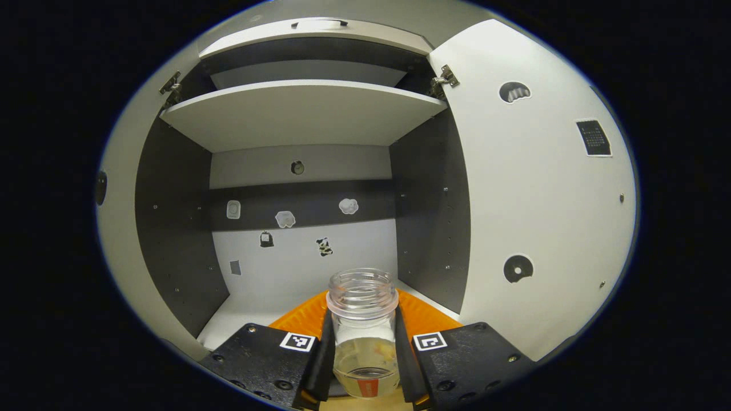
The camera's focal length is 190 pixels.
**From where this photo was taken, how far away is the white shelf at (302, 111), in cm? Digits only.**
25.2

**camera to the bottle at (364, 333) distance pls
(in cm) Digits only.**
8.3

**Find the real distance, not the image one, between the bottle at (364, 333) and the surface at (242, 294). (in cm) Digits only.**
45.4

